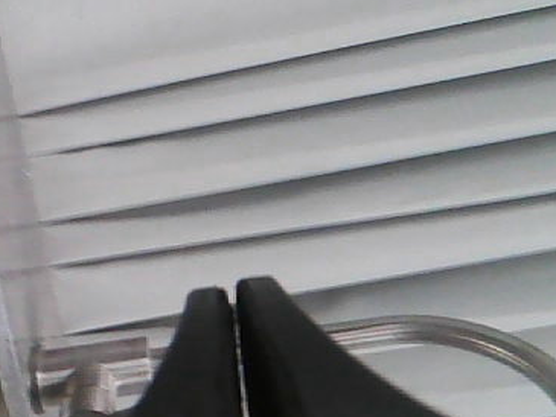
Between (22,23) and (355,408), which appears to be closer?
(355,408)

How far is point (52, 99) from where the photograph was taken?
0.607 metres

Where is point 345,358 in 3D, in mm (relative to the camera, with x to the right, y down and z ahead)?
(8, 17, 88)

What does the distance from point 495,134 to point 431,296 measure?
0.514ft

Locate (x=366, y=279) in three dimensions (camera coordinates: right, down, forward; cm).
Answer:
(7.8, 6.4, 69.4)

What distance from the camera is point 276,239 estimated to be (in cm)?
67.8

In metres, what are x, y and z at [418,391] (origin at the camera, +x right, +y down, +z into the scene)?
(0.128, 0.170, 0.728)

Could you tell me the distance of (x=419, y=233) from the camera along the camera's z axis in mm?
686

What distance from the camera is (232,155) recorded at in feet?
2.135

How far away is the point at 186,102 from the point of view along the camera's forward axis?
629mm

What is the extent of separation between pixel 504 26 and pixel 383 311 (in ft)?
0.882

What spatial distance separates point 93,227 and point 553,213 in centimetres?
40.3

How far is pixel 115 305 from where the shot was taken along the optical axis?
693 mm

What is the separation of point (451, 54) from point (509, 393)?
12.58 inches

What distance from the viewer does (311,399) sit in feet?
0.257

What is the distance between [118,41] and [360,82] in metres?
0.205

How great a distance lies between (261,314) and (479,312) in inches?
25.59

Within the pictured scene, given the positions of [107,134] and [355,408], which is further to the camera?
[107,134]

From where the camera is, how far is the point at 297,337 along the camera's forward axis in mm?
94

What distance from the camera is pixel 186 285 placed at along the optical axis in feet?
2.248
